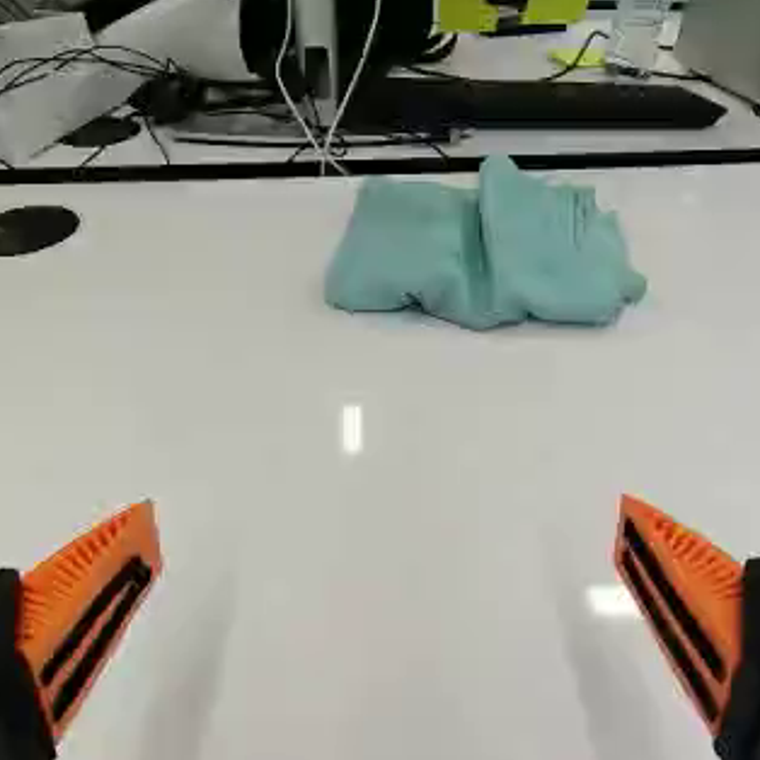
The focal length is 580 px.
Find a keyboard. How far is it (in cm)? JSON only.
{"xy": [393, 102], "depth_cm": 64.4}
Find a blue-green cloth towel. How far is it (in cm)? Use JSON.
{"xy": [516, 248], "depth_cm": 43.7}
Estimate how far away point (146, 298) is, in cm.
42.4
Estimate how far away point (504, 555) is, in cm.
26.4
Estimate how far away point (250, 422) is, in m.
0.326
